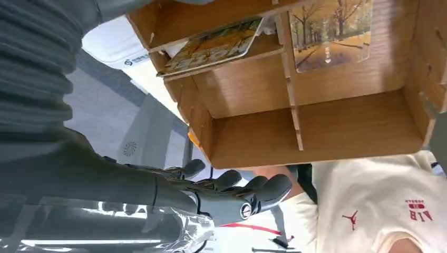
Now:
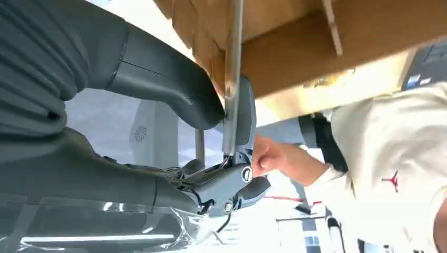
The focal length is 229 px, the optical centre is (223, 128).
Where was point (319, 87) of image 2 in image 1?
hidden
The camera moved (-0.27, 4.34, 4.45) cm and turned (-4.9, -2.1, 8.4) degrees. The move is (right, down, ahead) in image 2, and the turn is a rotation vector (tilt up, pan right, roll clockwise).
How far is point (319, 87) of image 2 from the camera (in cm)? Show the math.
Same point in image 1: hidden, so can't triangulate
Estimated depth ≈ 46.6 cm
